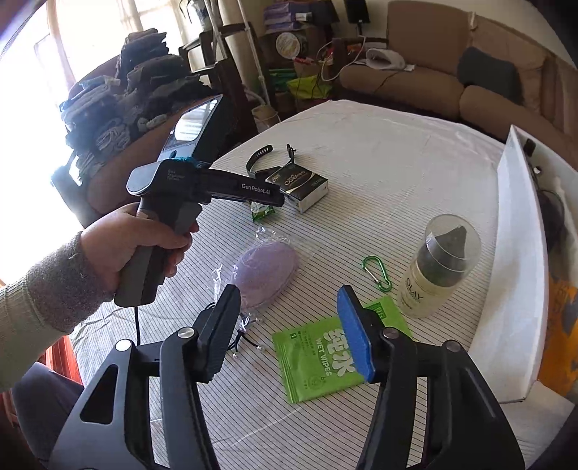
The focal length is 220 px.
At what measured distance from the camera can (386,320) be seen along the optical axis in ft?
0.588

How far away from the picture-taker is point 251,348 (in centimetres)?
19.1

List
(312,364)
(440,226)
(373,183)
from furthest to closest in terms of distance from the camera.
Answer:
(373,183) → (312,364) → (440,226)

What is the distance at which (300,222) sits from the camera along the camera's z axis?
0.280 metres

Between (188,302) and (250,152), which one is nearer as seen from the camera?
(188,302)

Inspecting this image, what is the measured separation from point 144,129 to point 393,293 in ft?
3.179

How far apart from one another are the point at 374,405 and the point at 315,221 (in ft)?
0.709

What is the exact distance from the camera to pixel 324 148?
0.385 m

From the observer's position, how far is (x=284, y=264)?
0.228 m

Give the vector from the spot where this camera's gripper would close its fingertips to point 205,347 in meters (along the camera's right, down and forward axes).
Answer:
(-0.030, 0.004, -0.062)

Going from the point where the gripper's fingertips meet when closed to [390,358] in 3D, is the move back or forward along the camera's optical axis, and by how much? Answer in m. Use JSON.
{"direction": "back", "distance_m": 0.066}

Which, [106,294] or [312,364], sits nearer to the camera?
[106,294]

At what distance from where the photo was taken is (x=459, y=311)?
0.536 ft

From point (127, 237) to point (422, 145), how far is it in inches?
18.15

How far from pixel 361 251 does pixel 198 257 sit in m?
0.203

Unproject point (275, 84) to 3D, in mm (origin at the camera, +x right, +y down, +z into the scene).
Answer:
(-87, -1085, 1377)

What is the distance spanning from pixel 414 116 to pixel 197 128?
50.0 centimetres

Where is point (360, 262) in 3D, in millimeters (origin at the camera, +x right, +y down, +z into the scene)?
(78, 32, 228)

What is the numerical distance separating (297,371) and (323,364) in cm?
2.4

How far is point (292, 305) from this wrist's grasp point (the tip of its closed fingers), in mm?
90

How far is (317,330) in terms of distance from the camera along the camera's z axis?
189 mm

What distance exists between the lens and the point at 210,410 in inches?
5.99

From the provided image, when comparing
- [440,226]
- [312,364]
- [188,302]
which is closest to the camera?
[440,226]

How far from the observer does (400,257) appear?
21.9cm

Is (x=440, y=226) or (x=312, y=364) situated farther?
(x=312, y=364)

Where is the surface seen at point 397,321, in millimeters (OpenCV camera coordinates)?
(102, 82, 177)

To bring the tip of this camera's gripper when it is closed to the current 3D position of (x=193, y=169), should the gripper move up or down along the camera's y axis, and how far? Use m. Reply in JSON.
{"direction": "up", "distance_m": 0.085}
